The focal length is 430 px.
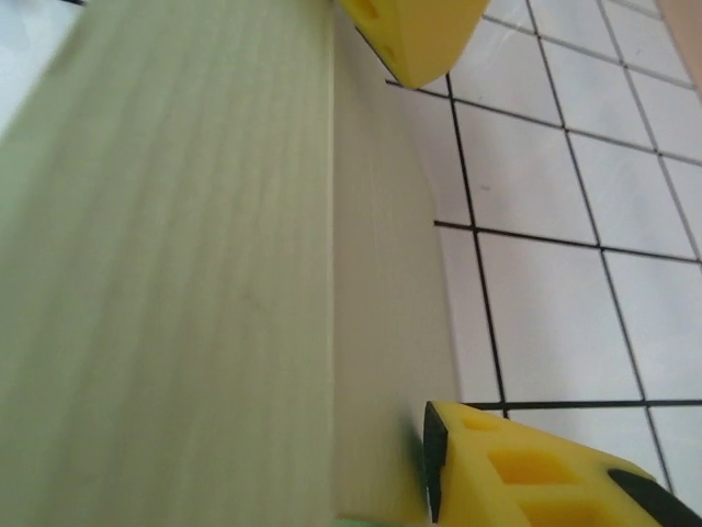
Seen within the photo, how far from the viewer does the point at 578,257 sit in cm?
27.6

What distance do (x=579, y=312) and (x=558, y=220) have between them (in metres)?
0.063

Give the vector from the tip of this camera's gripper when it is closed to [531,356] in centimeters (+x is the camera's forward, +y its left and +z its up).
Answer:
(14.0, -9.6, -1.3)

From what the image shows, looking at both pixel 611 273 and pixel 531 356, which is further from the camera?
pixel 611 273

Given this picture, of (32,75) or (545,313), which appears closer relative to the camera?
(32,75)

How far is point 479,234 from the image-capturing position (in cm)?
25.4

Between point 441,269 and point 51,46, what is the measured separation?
221mm

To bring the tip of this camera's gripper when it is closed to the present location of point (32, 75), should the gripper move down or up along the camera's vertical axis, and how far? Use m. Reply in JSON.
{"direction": "up", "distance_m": 0.123}

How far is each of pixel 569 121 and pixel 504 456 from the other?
0.332m

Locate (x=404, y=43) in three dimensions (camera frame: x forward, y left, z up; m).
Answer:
(0.094, -0.012, 0.049)

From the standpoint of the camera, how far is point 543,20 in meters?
0.378

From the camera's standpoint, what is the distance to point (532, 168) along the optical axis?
0.965 feet

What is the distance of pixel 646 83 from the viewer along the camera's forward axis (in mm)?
398

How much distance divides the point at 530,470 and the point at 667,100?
1.517 feet

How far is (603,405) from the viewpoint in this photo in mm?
237

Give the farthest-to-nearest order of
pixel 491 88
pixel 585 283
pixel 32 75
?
pixel 491 88 → pixel 585 283 → pixel 32 75

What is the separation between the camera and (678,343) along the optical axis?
0.277 metres

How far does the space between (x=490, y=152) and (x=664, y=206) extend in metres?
0.159

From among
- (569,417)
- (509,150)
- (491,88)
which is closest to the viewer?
(569,417)

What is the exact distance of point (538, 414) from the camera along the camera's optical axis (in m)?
0.220

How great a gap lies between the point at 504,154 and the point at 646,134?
17.0 cm

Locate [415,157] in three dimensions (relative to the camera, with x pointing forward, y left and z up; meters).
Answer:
(0.256, -0.038, 0.065)

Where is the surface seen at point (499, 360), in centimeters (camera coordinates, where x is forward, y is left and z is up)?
(22.5, -7.7, -4.8)

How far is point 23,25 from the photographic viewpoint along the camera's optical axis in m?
0.204

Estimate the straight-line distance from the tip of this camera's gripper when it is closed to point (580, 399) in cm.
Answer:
19.0

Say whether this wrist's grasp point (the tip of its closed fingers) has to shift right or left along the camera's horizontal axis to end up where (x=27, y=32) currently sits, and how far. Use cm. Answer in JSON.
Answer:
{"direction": "left", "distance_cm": 15.5}

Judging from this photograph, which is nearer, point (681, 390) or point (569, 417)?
point (569, 417)
